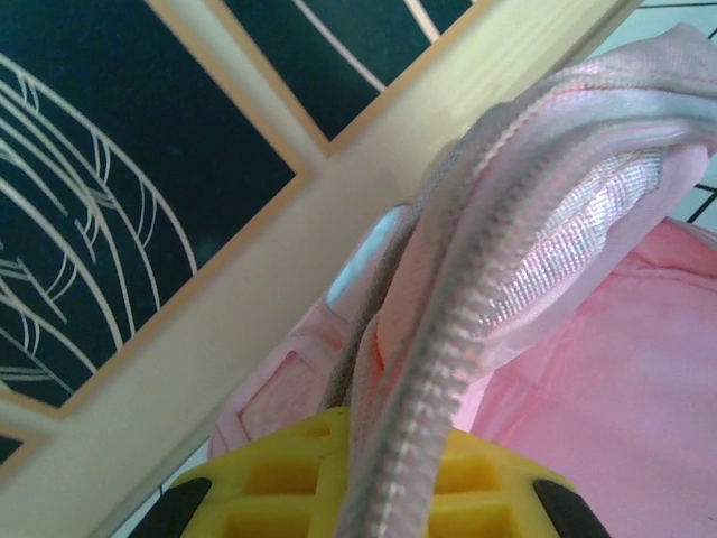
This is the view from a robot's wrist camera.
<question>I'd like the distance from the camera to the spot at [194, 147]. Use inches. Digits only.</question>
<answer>14.3</answer>
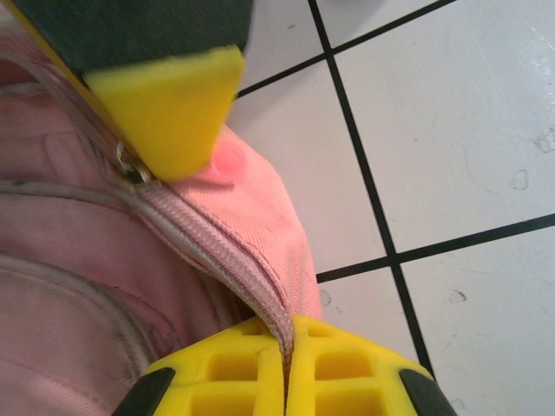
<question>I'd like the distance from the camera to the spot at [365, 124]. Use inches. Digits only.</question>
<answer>5.8</answer>
